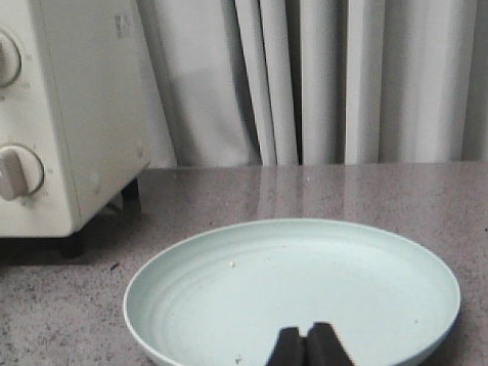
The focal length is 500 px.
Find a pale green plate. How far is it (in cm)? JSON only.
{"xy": [283, 288], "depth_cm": 34.9}
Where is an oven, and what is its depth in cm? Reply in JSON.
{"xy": [50, 115], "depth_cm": 34.8}
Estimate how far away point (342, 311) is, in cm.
32.2
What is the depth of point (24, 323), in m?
0.320
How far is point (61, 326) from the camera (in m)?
0.317
